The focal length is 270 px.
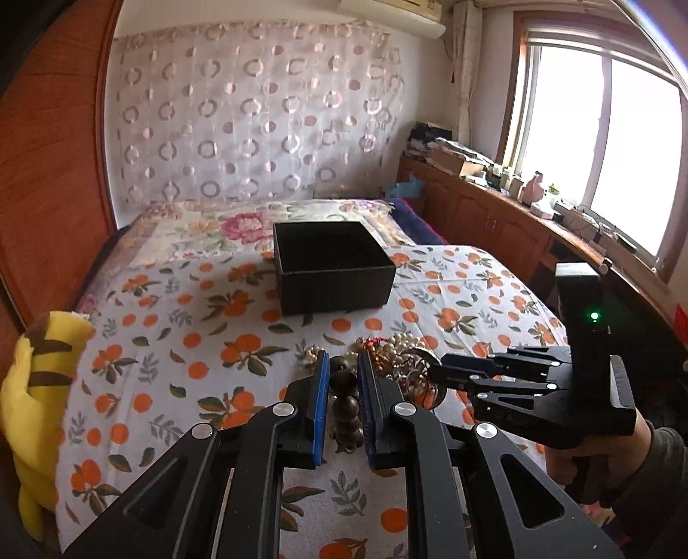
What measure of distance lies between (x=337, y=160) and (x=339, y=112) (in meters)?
0.415

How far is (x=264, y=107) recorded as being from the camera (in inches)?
59.85

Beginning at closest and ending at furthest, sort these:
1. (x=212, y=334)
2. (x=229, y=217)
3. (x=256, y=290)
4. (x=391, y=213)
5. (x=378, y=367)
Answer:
1. (x=378, y=367)
2. (x=212, y=334)
3. (x=256, y=290)
4. (x=229, y=217)
5. (x=391, y=213)

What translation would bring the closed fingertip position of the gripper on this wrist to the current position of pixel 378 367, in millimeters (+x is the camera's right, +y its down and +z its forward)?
(30, 29, 90)

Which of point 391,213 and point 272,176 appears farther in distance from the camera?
point 272,176

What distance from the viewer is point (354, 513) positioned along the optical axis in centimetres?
13.7

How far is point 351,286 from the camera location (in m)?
0.286

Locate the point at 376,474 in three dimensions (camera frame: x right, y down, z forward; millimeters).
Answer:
(25, 136, 164)

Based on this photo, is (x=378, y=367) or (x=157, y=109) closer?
(x=378, y=367)

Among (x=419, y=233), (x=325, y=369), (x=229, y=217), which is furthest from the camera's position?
(x=419, y=233)

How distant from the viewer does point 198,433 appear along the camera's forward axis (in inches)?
2.50

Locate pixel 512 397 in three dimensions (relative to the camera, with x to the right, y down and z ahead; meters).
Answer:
(0.112, 0.069, 0.139)

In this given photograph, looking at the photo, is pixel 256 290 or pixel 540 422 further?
pixel 256 290

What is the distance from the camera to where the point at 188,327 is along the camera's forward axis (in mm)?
254

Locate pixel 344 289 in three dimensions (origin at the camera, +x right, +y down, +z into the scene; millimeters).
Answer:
(1, -3, 287)

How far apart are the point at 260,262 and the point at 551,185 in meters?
1.749

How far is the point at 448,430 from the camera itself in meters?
0.071

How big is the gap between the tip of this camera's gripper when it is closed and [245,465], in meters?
0.082

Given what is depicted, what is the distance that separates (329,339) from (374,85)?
2.175 metres

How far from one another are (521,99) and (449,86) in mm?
700

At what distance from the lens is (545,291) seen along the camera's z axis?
129.4 cm

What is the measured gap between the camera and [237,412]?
19.1cm

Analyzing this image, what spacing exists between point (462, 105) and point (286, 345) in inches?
90.43

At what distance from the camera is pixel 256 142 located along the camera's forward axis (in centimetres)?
166.8

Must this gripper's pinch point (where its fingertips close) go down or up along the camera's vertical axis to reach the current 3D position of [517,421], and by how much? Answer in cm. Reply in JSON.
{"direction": "down", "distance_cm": 4.5}

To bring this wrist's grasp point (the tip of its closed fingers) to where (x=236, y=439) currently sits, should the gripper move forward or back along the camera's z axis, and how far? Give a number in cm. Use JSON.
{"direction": "back", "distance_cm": 6.0}

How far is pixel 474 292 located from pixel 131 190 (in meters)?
2.305
